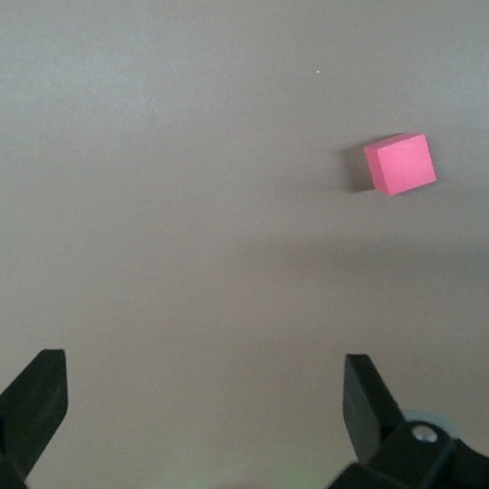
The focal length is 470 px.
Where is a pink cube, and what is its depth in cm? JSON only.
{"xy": [398, 160], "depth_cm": 56.1}
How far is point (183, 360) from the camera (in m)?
0.672
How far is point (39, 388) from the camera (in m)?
0.130
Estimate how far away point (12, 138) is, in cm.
62.5
